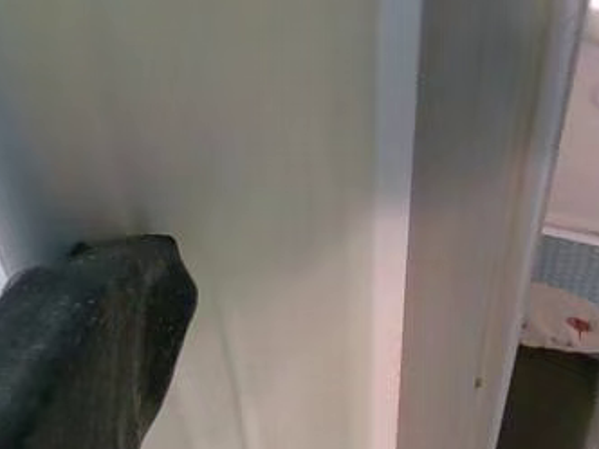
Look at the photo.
Taking 300 millimetres as the threshold, is the spot at (480, 244) beyond it from the camera? True or false? False.
Which of the two, the spot at (320, 439) or the spot at (341, 91), is further from the camera? The spot at (320, 439).
How much is the distance from the spot at (53, 188) to the spot at (341, 91)? Measure in millimeters. 41 millimetres.
Please tell me the depth of the spot at (406, 190) as seen from the camera. Measure in millimeters. 118 millimetres.
